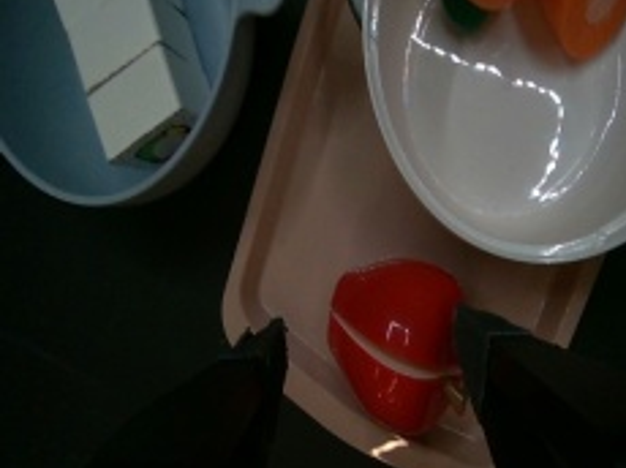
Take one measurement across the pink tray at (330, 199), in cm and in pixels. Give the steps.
Real span ≈ 16.6 cm
Edge pixels: (265, 159), (585, 305)
Span in pixels = √((585 − 265)² + (305 − 159)²) = 352 px
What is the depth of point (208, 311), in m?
0.25
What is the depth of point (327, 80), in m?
0.22
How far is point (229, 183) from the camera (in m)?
0.24
